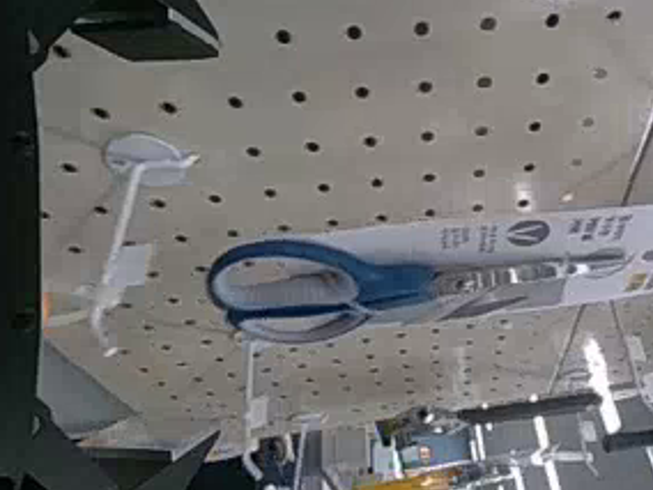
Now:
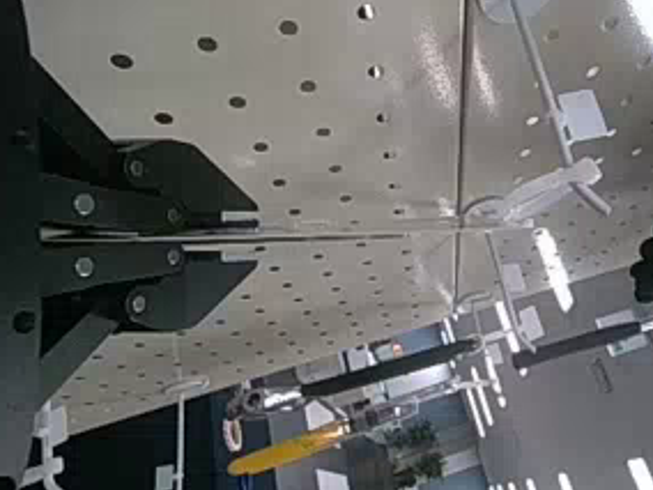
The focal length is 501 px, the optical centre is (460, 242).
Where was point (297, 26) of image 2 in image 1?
[540, 126]
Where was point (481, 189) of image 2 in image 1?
hidden
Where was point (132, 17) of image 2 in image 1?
[446, 110]
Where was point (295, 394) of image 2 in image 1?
[449, 419]
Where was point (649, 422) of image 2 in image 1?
out of view
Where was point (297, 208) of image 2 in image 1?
hidden
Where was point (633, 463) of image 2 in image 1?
out of view
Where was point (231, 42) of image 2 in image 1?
[494, 132]
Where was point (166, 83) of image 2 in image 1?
[441, 155]
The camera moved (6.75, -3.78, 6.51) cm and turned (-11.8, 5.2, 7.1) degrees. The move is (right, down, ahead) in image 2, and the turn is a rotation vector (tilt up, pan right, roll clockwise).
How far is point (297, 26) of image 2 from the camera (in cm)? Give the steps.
Same point in image 1: (540, 126)
Lens distortion: small
With the camera's turn undone = (540, 126) rotated by (11.8, -5.2, -7.1) degrees = (476, 5)
Shift in x = 476 - 297 = 179 px
Pixels from centre = 476 - 460 = 16 px
Depth = (focal length * move right - pixels from centre * move ahead) / shift = (501 * 6.75 - 16 * 6.51) / 179 = (3381.75 - 104.16) / 179 = 3277.59 / 179 = 18.3 cm
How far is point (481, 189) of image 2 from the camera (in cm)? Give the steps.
Same point in image 1: hidden, so can't triangulate
Depth by eye ≈ 32.4 cm
